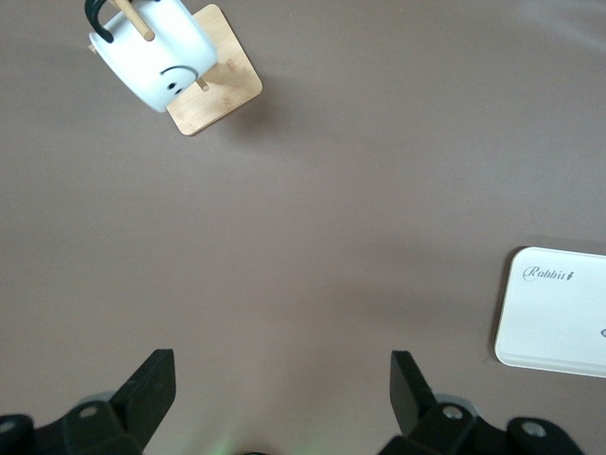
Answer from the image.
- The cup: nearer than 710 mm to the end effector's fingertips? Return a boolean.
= True
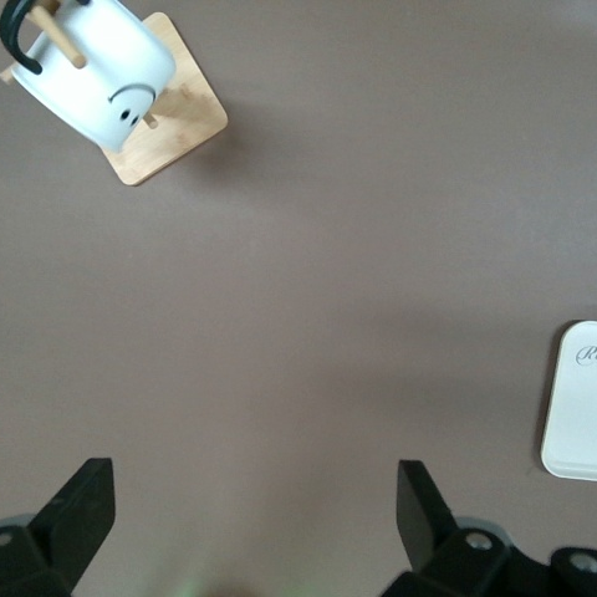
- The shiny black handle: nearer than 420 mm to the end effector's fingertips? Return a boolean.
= True
